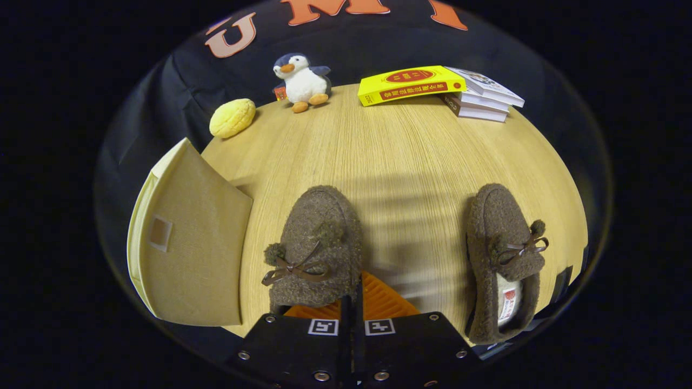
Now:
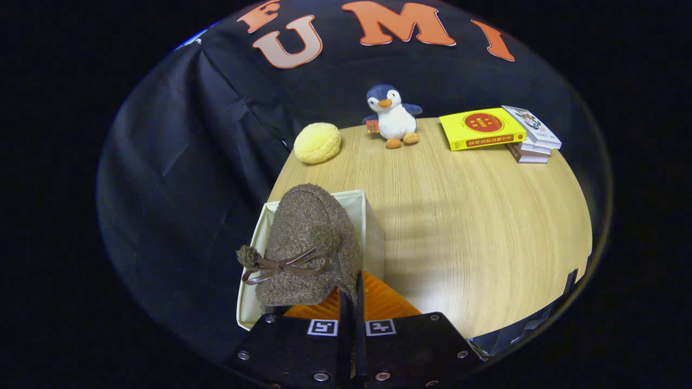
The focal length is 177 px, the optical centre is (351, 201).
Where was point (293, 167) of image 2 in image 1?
[213, 144]
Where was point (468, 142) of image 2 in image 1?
[383, 94]
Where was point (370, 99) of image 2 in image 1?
[274, 67]
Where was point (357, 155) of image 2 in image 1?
[264, 125]
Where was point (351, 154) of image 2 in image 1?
[260, 124]
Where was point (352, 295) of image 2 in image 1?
on the gripper
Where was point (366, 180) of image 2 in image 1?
[259, 146]
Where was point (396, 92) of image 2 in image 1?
[302, 57]
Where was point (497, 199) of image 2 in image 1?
[414, 153]
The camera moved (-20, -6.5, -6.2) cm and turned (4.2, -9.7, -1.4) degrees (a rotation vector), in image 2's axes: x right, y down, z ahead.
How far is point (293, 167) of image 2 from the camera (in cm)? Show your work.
Same point in image 1: (213, 144)
Lens distortion: too large to triangulate
Estimated depth ≈ 64.2 cm
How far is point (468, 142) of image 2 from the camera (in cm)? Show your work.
Same point in image 1: (383, 94)
Lens distortion: too large to triangulate
Estimated depth ≈ 40.8 cm
